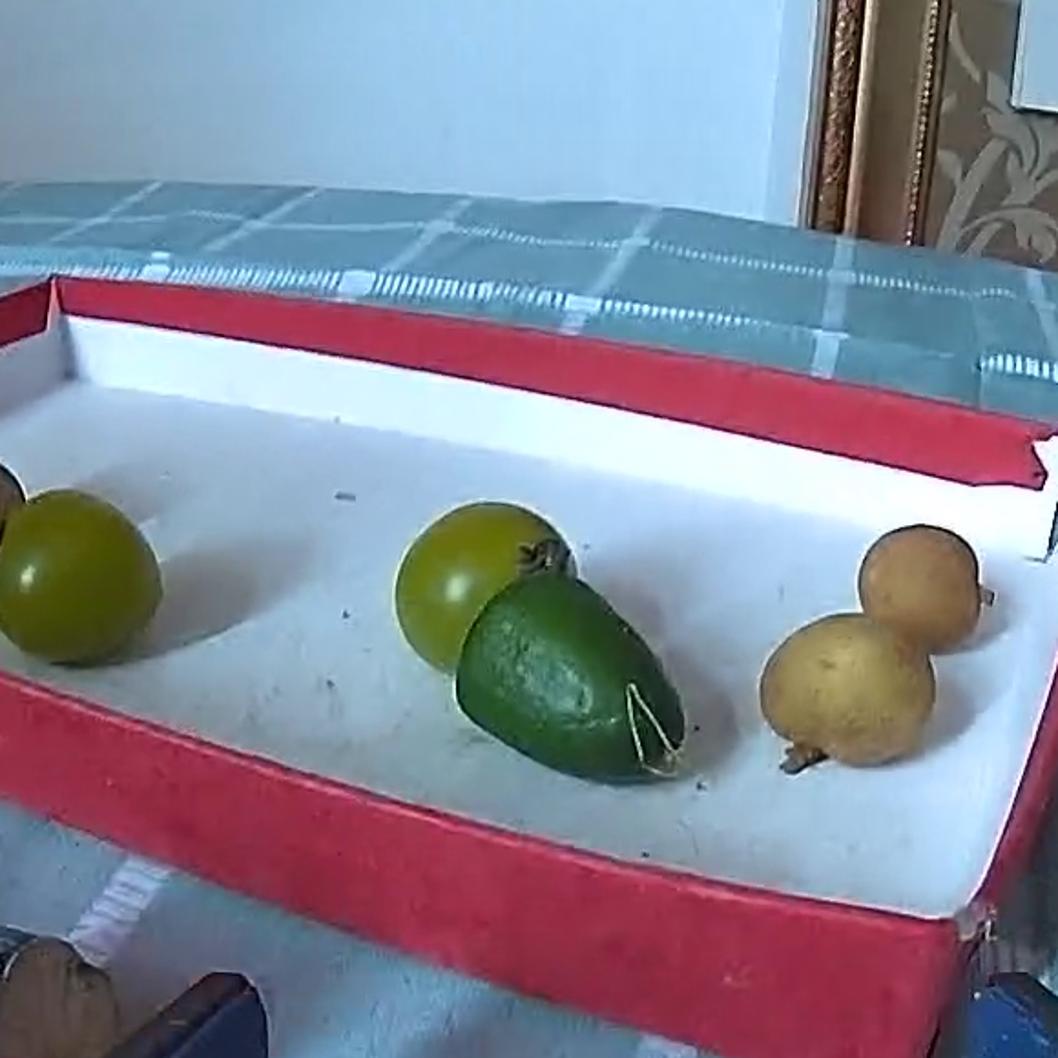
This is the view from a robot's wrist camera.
Input: Sweeping your eyes across this photo in one direction, from which side, right or left, should you start so that the green fruit at (70, 586) is seen before the small brown round fruit at (850, 694)?
Output: Left
Input: If this photo were flipped left-to-right, would the green fruit at (70, 586) appear to the left or right of the small brown round fruit at (850, 694)?
Output: Right
